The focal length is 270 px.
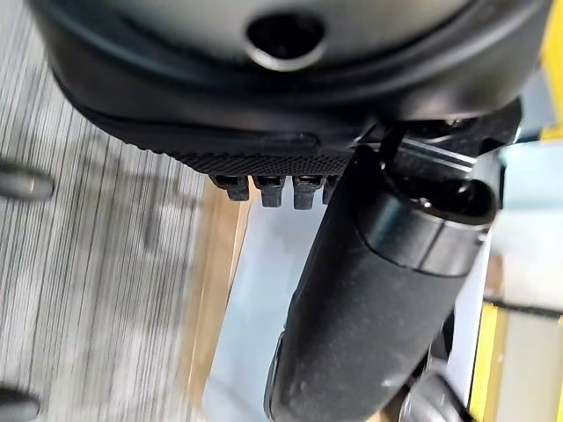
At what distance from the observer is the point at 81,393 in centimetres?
51.2

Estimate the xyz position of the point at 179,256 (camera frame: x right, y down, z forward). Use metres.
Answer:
(-0.263, 0.077, 0.615)

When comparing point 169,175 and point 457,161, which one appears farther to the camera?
point 169,175

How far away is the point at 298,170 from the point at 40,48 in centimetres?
62.1

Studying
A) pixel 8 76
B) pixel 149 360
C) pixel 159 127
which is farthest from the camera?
pixel 149 360

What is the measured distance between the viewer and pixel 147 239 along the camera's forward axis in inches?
22.42

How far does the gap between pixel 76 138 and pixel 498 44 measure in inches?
24.84

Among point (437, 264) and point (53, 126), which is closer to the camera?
point (437, 264)

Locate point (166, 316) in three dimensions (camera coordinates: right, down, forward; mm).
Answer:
(-288, 209, 604)

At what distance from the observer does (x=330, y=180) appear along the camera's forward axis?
0.148 m

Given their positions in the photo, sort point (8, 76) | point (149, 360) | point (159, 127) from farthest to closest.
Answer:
point (149, 360) → point (8, 76) → point (159, 127)

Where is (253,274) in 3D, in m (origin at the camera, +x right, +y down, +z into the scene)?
(-0.067, 0.084, 0.434)

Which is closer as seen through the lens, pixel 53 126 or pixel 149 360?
pixel 53 126

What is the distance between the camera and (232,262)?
49.8 centimetres

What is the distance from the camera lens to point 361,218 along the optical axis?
0.062 m

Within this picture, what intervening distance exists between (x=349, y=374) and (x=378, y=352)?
12 mm

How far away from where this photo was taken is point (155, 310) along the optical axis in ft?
1.931

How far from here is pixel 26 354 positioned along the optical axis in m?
0.458

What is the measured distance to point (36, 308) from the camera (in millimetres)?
466

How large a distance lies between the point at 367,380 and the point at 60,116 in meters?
0.630

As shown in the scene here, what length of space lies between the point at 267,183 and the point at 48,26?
13.2 cm

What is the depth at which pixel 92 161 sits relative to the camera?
1.651 ft
